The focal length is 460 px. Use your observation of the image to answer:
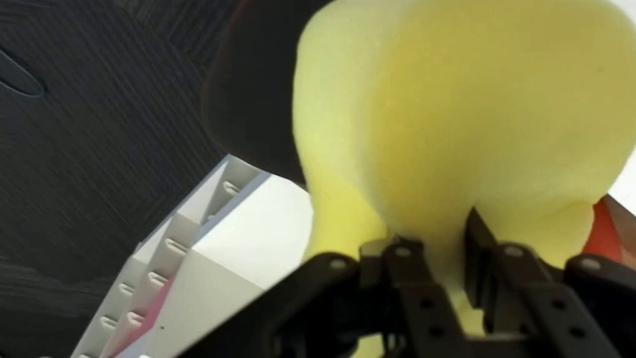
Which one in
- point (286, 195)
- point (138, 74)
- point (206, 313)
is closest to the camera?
point (286, 195)

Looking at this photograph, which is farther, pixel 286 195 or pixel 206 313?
pixel 206 313

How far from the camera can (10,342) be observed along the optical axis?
2.372m

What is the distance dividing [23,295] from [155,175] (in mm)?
1059

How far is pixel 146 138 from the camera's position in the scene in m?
1.429

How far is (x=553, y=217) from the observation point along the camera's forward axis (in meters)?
0.151

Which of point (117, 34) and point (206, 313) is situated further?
point (117, 34)

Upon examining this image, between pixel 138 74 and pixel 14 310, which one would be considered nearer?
pixel 138 74

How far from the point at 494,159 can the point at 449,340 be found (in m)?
0.069

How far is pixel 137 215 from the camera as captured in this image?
165.7 cm

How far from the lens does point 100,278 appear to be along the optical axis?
6.336 ft

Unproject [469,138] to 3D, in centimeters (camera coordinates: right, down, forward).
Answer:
(4.4, -1.2, 13.0)

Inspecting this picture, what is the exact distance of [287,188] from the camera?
0.916m

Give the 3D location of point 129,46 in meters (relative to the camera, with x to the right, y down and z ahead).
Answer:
(-0.495, -0.349, 1.247)

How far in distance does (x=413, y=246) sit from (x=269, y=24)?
625mm

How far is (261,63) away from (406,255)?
652mm

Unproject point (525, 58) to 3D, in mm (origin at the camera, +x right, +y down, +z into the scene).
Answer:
(58, -34, 124)

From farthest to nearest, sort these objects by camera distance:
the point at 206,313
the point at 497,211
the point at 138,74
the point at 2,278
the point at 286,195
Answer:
the point at 2,278
the point at 138,74
the point at 206,313
the point at 286,195
the point at 497,211

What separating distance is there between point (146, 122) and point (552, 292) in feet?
4.663

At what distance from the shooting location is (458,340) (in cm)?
8.3

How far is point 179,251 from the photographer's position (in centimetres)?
129.9

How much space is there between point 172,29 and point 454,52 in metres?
1.204

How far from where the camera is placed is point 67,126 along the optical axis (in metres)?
1.438
